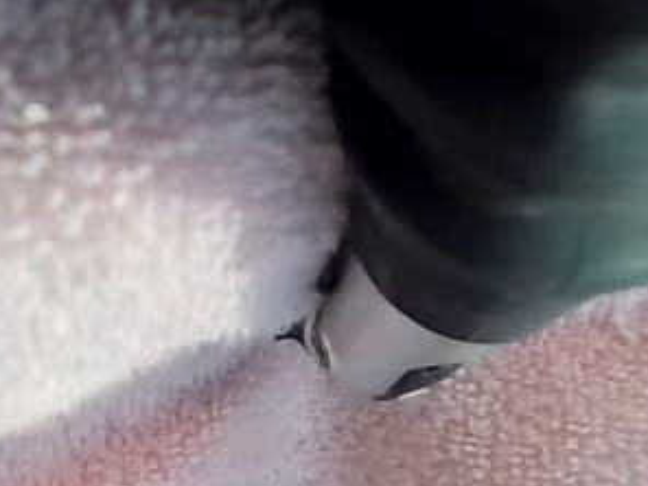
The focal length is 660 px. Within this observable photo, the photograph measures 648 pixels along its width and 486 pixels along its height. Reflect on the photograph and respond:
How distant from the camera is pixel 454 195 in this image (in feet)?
0.24

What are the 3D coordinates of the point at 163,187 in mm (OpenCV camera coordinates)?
(-18, -6, 73)

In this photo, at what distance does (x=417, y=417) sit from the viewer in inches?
4.02

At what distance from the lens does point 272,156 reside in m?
0.08

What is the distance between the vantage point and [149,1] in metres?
0.07

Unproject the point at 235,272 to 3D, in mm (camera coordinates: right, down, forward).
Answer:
(-11, 4, 81)

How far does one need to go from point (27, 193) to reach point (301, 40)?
0.03 meters

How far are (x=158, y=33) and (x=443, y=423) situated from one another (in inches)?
2.73

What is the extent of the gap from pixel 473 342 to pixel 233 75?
4.2cm

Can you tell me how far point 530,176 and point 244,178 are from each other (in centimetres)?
3.1

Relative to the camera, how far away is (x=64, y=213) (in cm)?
6.9

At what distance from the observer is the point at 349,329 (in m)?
0.09

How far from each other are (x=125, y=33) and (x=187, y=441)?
5.8 cm

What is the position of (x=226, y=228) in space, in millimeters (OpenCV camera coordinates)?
(-12, -2, 79)

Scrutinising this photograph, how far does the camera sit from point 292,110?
76 mm

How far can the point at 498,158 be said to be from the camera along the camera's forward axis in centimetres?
7.0

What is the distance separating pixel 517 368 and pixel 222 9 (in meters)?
0.07

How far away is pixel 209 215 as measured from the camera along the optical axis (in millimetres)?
77
